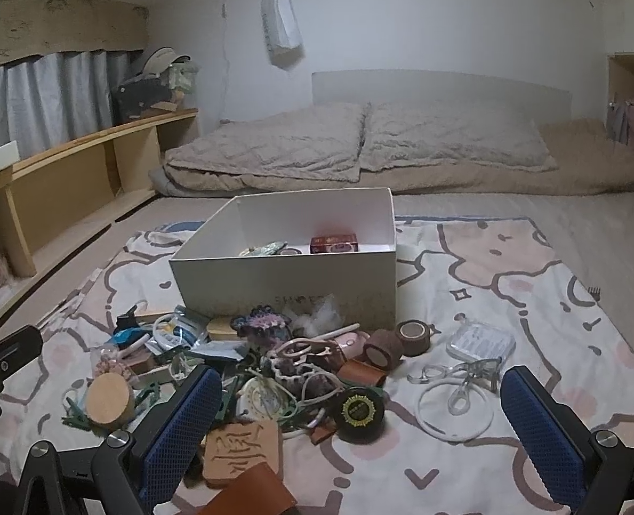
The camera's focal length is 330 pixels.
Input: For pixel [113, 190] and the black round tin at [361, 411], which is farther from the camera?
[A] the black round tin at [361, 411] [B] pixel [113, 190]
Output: B
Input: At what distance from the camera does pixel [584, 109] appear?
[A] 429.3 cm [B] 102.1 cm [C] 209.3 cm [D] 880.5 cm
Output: B
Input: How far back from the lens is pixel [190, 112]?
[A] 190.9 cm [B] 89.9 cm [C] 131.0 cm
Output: C
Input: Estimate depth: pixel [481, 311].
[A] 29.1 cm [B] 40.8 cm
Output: B
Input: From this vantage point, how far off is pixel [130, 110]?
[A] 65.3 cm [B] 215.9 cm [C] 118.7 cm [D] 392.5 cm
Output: C
